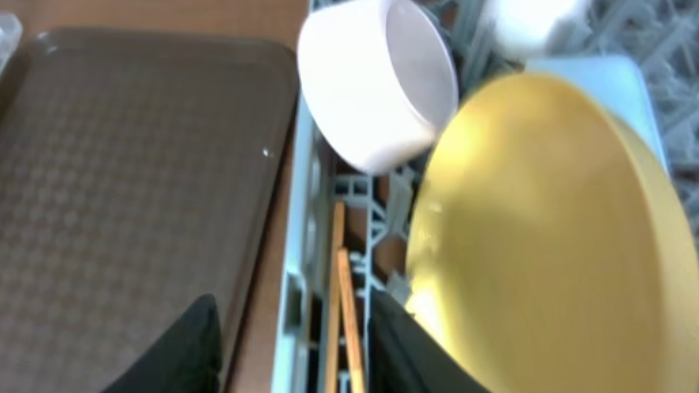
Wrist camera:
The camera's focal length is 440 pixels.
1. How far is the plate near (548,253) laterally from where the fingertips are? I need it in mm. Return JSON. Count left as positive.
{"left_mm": -112}
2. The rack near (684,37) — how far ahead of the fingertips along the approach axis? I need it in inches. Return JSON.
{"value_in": 10.4}
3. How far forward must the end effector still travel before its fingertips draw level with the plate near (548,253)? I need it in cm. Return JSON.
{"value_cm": 8.4}
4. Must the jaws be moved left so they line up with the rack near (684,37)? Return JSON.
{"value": false}
